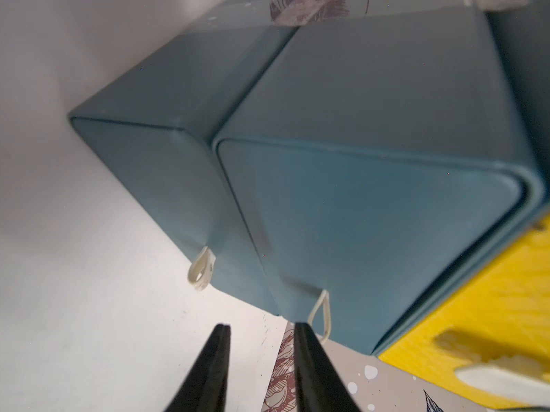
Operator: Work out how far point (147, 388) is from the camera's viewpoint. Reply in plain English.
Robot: About 17.7 cm from the camera.
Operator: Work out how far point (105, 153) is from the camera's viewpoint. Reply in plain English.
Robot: About 9.9 cm from the camera.
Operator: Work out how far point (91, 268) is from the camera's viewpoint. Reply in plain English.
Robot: About 11.7 cm from the camera.
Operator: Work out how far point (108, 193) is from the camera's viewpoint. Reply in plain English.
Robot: About 11.8 cm from the camera.
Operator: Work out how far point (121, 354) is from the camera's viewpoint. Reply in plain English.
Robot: About 14.6 cm from the camera.
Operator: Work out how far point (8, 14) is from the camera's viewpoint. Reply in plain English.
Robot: About 7.3 cm from the camera.
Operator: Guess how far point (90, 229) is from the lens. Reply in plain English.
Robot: Somewhere near 11.3 cm.
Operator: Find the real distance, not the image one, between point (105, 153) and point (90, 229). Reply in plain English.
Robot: Estimated: 4.1 cm.
